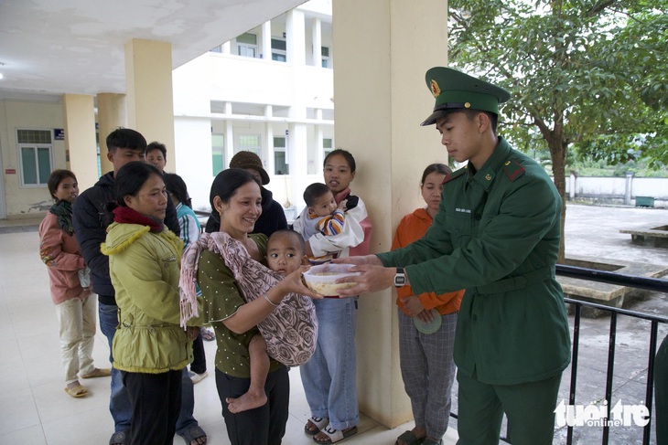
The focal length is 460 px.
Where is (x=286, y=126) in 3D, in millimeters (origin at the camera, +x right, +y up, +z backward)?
(-1655, 3375, -16188)

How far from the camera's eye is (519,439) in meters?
1.57

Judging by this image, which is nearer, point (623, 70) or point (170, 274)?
point (170, 274)

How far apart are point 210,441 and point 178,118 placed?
39.5 feet

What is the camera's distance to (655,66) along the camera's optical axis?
4.36m

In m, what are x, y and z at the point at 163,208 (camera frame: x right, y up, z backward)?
(-0.76, 0.06, -2.04)

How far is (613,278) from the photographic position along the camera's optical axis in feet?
6.06

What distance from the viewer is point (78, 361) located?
318 cm

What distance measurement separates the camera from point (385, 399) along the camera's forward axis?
8.54ft

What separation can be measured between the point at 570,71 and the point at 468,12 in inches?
72.6

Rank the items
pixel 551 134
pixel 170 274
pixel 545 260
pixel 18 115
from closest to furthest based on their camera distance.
pixel 545 260 < pixel 170 274 < pixel 551 134 < pixel 18 115

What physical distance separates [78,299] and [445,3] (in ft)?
10.1

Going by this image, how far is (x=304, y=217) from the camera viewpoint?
256 cm

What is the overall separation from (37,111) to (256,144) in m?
6.51

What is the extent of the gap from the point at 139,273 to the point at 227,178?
539mm

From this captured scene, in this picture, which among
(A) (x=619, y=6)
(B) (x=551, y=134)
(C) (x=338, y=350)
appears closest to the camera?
(C) (x=338, y=350)

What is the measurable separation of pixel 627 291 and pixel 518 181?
6550 mm

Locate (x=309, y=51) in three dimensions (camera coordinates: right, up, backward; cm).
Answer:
(-92, 649, -1748)

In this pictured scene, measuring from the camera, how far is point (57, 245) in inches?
123

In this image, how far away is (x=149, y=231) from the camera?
1.99 metres

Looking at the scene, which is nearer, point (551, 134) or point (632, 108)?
point (632, 108)

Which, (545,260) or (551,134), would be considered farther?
(551,134)

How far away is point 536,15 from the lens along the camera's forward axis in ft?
15.1
